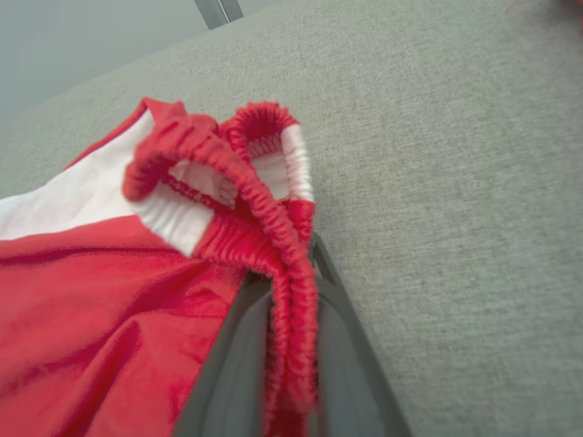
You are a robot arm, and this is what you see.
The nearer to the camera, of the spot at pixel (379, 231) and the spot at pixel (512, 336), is the spot at pixel (512, 336).
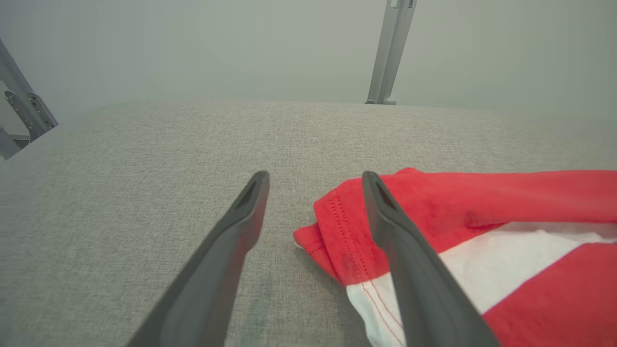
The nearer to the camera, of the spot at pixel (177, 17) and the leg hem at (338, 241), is the leg hem at (338, 241).
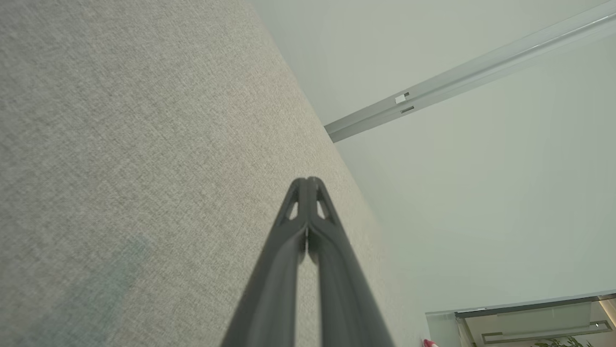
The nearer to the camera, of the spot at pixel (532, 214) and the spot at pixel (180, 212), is the spot at pixel (180, 212).
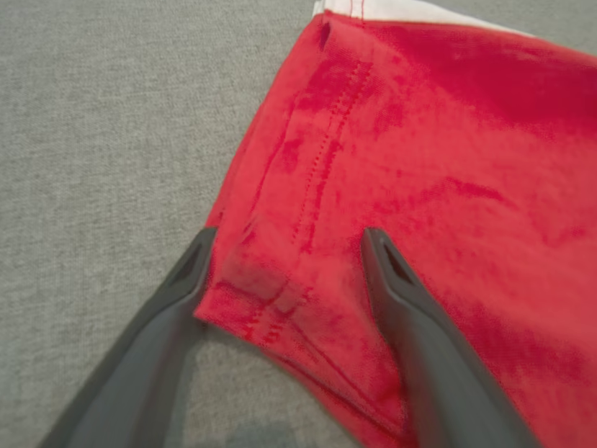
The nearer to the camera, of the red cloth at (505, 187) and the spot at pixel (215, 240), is the spot at pixel (215, 240).
